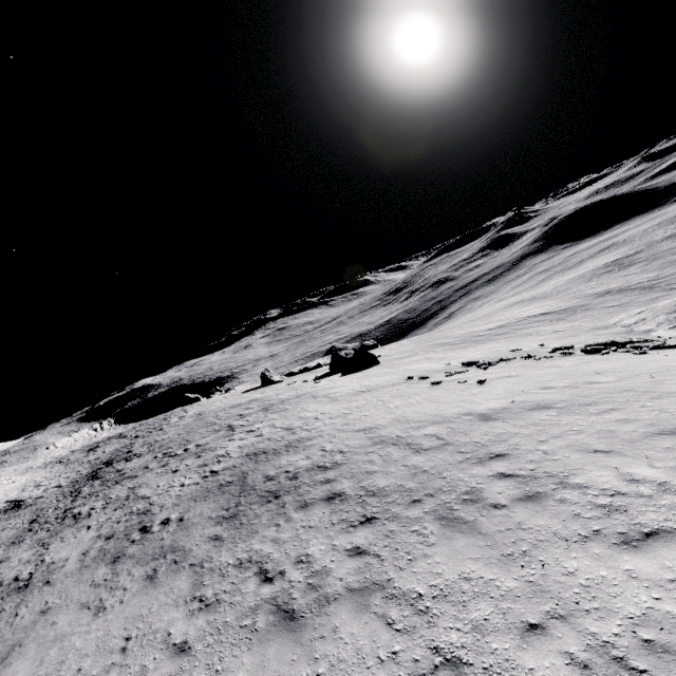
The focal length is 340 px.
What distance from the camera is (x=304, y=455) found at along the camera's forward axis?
15.1 metres

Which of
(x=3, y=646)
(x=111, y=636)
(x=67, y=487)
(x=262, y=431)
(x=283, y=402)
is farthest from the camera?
(x=67, y=487)

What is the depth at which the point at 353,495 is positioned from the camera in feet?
34.0

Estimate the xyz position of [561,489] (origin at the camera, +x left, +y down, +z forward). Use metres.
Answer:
(-4.93, 3.34, 7.46)

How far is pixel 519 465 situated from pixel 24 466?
2744 inches

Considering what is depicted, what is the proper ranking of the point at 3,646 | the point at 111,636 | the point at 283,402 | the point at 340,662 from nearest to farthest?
the point at 340,662
the point at 111,636
the point at 3,646
the point at 283,402

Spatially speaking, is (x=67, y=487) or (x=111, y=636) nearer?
(x=111, y=636)

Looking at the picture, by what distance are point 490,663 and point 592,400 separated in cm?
1004

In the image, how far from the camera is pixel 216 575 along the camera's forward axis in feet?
30.1

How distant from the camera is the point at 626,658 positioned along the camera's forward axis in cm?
415

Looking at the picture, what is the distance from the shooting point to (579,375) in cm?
1545

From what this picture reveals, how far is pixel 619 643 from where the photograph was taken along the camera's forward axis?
432 centimetres

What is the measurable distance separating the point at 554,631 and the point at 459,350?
32.3 metres

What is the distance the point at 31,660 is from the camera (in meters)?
8.88

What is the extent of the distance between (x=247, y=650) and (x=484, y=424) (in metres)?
9.55

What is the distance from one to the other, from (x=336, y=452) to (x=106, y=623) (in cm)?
845

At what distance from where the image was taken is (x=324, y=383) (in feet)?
108

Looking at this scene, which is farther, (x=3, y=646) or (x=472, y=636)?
(x=3, y=646)

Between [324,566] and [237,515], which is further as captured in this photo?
[237,515]

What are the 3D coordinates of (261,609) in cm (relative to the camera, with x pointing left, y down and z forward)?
(166, 589, 732)

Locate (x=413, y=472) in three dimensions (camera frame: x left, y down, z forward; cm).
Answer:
(-233, 415, 1041)

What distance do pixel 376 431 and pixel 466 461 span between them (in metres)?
5.35

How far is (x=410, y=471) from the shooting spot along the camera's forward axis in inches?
415
